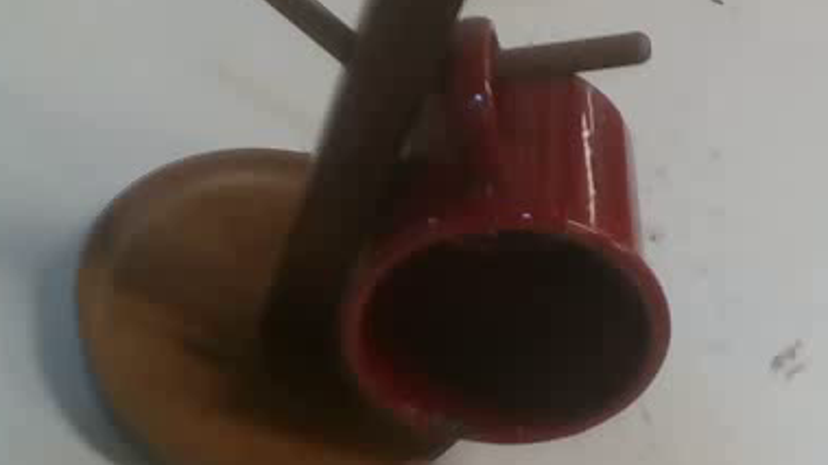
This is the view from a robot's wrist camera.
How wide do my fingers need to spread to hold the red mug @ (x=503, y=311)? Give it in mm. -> approximately 86 millimeters
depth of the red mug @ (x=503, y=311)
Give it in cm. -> approximately 46.4 centimeters
